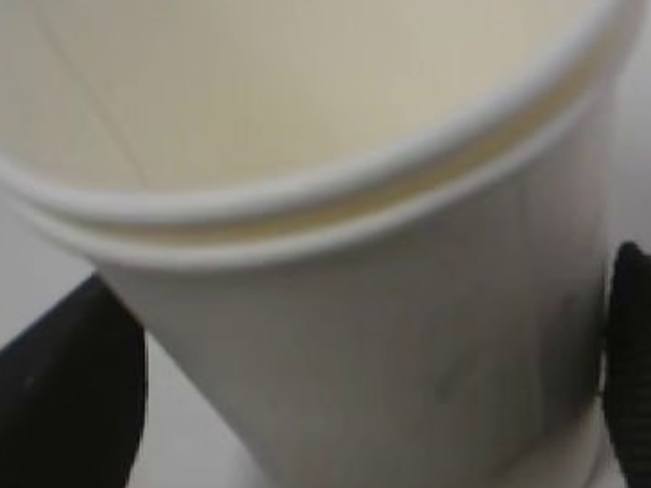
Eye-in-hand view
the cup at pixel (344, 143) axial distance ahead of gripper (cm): 2.6
